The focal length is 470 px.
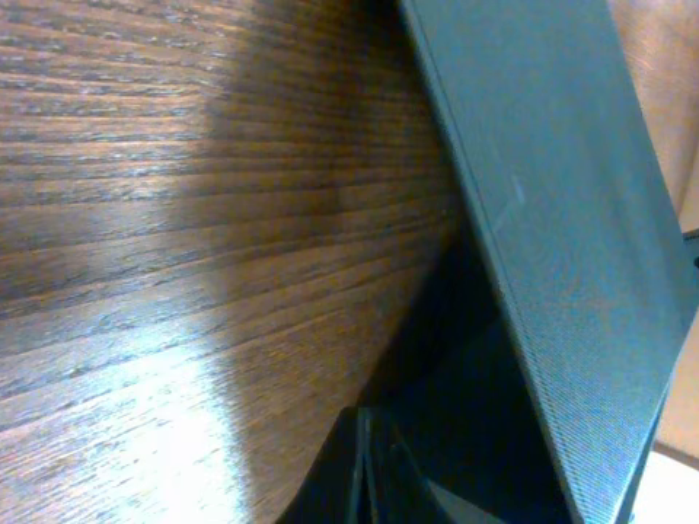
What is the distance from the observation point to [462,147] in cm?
10.5

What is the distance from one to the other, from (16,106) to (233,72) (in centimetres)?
4.1

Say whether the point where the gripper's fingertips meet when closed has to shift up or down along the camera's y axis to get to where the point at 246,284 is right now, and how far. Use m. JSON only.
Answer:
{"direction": "up", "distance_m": 0.028}

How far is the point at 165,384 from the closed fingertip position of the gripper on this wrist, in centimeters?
4.5

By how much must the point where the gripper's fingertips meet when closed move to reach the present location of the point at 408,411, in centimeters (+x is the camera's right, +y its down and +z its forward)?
(1.9, 2.2, 8.1)

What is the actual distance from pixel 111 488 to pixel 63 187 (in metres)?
0.06

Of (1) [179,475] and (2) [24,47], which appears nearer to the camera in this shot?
(2) [24,47]

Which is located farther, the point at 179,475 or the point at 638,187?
the point at 638,187

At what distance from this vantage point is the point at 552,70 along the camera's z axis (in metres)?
0.15

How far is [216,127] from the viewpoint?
101 mm

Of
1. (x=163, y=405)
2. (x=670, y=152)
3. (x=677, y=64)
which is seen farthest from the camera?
(x=670, y=152)

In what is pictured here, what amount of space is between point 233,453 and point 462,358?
4.42 inches

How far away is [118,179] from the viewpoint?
0.09 metres

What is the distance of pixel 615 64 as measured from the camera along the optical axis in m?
0.21

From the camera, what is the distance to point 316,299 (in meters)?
0.14

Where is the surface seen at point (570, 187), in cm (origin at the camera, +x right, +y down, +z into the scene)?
(6.8, -2.3, 14.2)

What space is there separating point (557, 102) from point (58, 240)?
5.61 inches

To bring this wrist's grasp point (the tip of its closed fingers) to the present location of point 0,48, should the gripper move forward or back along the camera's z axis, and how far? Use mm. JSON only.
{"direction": "back", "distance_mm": 23}

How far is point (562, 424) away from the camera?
0.11 meters

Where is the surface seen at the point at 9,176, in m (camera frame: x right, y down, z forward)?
(-0.054, -0.013, 0.076)

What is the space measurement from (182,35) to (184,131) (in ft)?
0.06

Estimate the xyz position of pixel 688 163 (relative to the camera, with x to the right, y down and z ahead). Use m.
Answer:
(0.532, -0.154, 0.715)

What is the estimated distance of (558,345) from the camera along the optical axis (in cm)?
11.7

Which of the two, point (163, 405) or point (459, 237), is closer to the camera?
point (163, 405)

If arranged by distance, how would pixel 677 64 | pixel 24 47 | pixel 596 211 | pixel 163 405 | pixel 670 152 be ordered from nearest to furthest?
pixel 24 47 < pixel 163 405 < pixel 596 211 < pixel 677 64 < pixel 670 152

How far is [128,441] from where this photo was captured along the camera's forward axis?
102 millimetres

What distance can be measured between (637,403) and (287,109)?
13.4 cm
